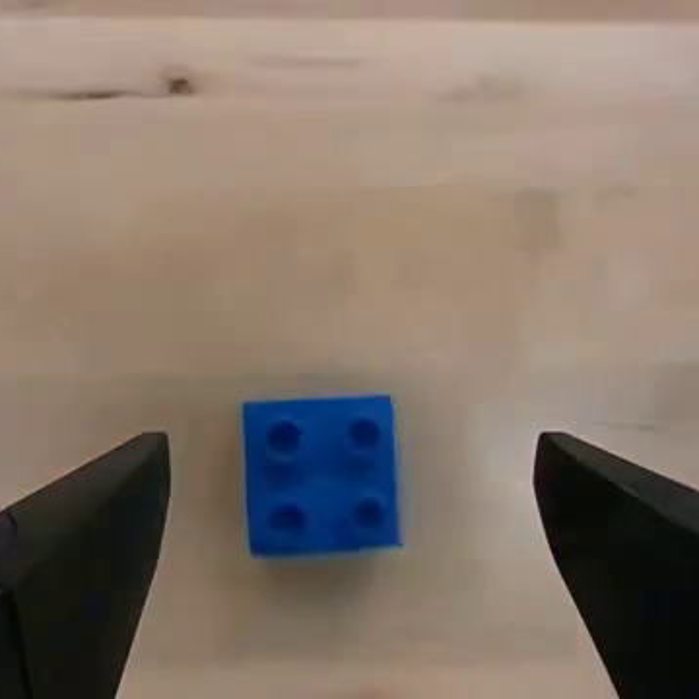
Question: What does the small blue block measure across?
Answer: 3.0 cm

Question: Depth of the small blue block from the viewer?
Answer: 12.6 cm

